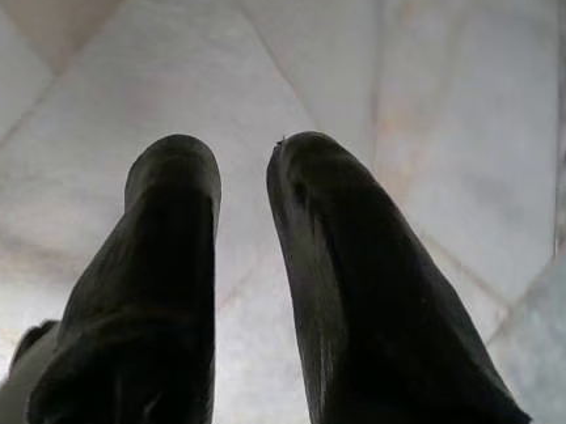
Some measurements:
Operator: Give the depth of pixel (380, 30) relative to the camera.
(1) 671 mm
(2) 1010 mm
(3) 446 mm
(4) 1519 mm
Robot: (1)
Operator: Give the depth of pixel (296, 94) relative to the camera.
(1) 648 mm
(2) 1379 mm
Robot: (1)
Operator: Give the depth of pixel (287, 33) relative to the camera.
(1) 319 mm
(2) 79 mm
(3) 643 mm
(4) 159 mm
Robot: (3)
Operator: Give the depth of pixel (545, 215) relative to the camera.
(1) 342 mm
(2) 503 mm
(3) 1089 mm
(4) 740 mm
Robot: (4)
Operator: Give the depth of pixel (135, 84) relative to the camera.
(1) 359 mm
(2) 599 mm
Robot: (2)
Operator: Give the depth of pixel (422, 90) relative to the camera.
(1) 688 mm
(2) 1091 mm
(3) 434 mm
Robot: (1)
